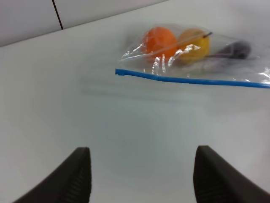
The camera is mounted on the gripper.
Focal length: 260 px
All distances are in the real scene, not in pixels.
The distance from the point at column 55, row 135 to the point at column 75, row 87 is 108 mm.
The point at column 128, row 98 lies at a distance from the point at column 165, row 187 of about 188 mm.
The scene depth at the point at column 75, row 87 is 534 mm.
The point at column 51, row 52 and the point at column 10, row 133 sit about 194 mm from each other.
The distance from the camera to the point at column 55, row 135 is 489 mm.
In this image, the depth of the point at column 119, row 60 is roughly 566 mm.
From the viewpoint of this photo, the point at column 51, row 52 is 566 mm away.
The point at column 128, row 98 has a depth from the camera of 528 mm.
